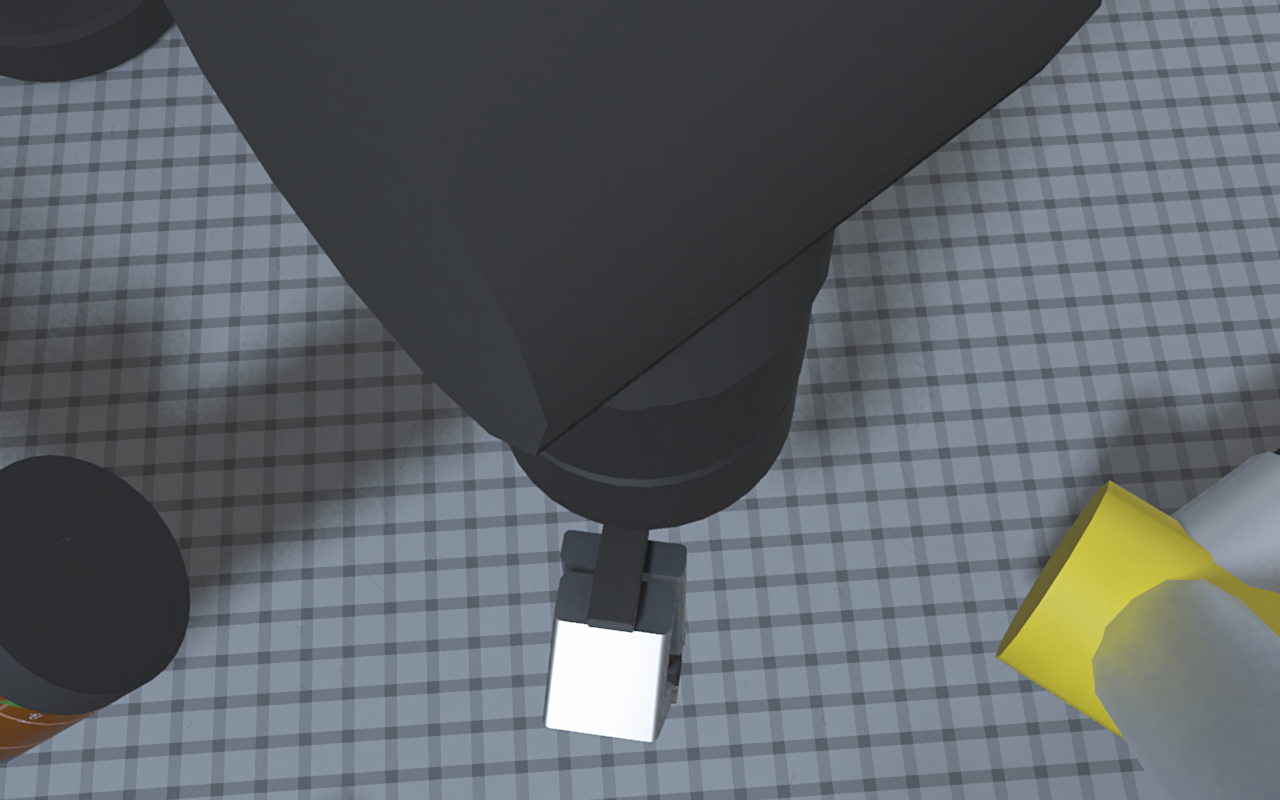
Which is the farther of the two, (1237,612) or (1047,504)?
(1047,504)

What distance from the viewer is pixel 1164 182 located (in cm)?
68.2

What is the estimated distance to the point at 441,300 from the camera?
0.644 ft

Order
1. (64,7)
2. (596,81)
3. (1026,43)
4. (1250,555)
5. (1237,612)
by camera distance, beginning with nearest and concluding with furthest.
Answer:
(596,81) < (1026,43) < (1237,612) < (1250,555) < (64,7)

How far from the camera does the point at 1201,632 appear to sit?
0.436 metres

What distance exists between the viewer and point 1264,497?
496mm

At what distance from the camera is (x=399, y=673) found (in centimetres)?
59.0

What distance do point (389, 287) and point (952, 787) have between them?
42.2 cm

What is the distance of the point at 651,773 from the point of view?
575mm

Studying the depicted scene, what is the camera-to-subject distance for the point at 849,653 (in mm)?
594

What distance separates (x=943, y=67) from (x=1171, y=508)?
468 millimetres

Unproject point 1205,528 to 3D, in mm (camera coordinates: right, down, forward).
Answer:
(192, 44, 496)

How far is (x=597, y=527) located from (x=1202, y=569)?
243 millimetres

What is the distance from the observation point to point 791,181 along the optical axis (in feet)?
0.630

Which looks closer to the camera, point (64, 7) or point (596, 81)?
point (596, 81)

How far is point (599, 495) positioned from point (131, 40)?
483mm

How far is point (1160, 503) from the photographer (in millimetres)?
620

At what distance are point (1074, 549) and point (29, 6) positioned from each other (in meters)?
0.521

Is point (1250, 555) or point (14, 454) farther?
point (14, 454)

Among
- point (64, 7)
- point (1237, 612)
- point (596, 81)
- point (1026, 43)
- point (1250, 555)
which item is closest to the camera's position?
point (596, 81)

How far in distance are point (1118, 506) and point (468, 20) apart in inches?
15.15

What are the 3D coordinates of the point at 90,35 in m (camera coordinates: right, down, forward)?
(-0.254, -0.168, 0.674)

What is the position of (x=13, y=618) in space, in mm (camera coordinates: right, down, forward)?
(-156, 54, 363)
